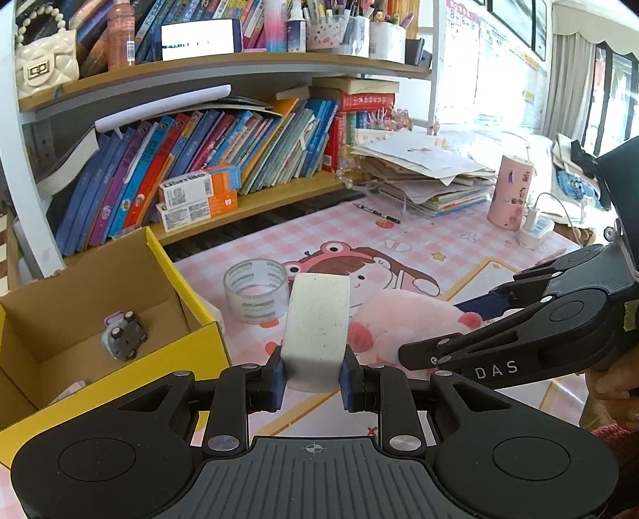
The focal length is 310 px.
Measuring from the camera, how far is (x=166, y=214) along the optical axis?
477 mm

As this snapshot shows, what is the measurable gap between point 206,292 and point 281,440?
0.396 meters

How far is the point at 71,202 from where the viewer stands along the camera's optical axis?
0.397 m

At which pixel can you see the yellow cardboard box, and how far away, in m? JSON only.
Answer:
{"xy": [208, 348], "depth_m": 0.216}

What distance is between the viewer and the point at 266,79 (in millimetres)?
682

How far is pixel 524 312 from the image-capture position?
12.9 centimetres

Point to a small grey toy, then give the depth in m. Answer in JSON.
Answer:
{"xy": [121, 336], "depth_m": 0.294}

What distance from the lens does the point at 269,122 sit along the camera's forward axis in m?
0.592

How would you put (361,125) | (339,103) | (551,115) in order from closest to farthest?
1. (339,103)
2. (361,125)
3. (551,115)

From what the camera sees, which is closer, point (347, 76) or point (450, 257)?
point (450, 257)

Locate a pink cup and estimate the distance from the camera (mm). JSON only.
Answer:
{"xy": [511, 192], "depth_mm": 574}

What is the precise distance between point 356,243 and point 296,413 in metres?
0.337

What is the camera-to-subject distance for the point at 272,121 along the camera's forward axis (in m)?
0.591

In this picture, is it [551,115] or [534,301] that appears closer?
[534,301]

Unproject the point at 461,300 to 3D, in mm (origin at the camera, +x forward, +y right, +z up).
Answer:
(417, 208, -58)

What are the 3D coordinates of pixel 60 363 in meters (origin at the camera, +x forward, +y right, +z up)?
(0.285, -0.344, -0.131)

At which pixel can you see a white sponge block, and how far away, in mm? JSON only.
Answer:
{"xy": [316, 329], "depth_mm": 133}

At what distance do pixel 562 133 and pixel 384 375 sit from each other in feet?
12.988

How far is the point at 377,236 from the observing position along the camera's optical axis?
1.857 feet

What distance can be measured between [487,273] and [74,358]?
64.2 cm

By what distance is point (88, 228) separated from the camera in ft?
1.425
